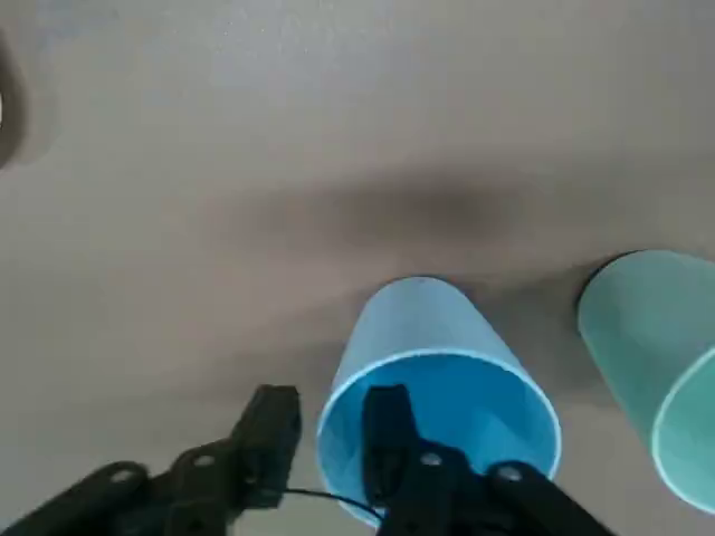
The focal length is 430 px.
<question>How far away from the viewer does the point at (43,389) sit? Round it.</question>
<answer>That's 23 centimeters.</answer>
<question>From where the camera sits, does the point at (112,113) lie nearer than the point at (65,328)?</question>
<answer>Yes.</answer>
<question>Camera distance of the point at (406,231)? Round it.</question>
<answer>Roughly 19 centimeters.</answer>
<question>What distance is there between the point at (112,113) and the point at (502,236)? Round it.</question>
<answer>18 centimeters</answer>
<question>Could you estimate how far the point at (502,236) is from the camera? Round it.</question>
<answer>It's 19 centimeters away.</answer>
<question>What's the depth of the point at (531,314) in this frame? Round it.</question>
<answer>Estimated at 21 centimeters.</answer>
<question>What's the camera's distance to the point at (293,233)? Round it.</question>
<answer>I'd say 20 centimeters.</answer>
